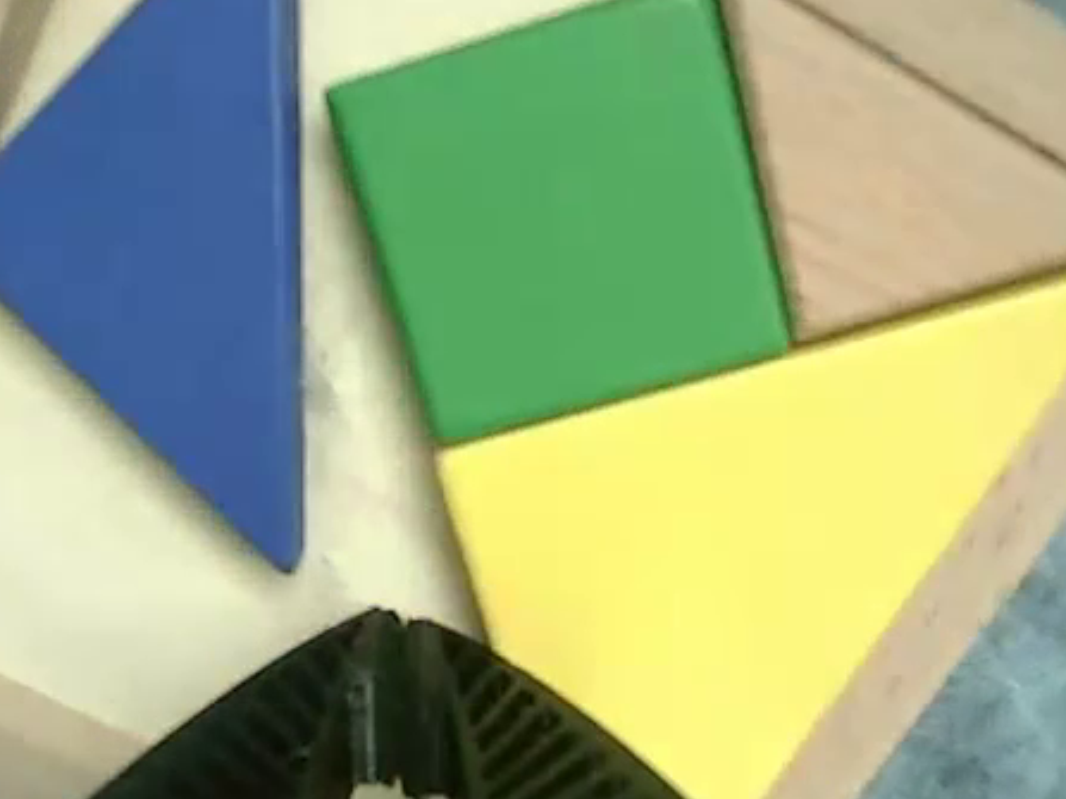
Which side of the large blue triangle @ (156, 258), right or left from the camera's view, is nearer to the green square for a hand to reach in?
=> Right.
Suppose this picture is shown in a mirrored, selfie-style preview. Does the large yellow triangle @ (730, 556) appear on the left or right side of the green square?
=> Left.
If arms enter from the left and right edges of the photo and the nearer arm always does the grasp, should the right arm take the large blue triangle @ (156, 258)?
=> No.
